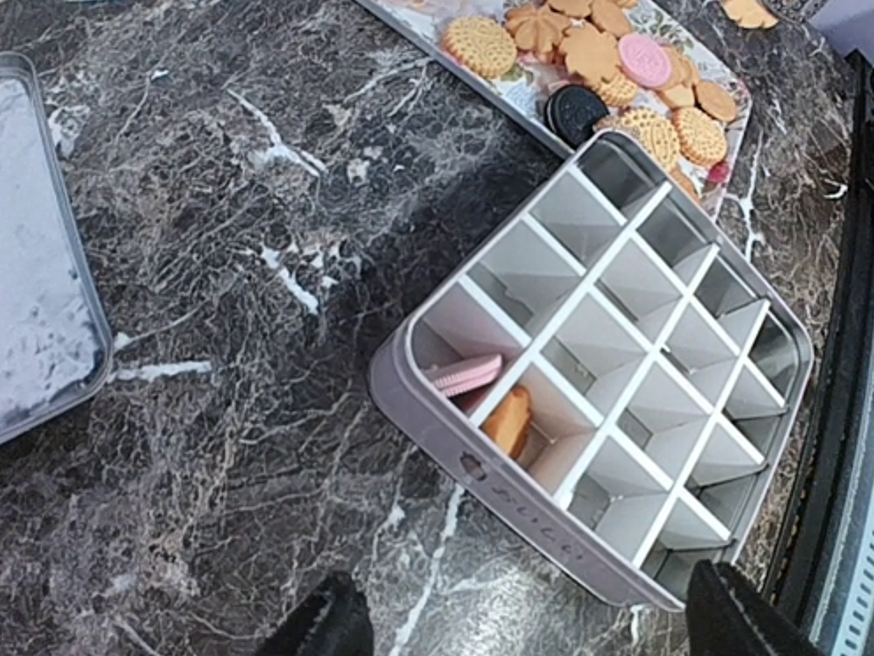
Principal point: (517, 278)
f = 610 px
### Taking the camera as the origin, where is the pink cookie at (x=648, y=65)? Express it as x, y, z in mm along x right, y down, z forward.
(91, -149, 399)

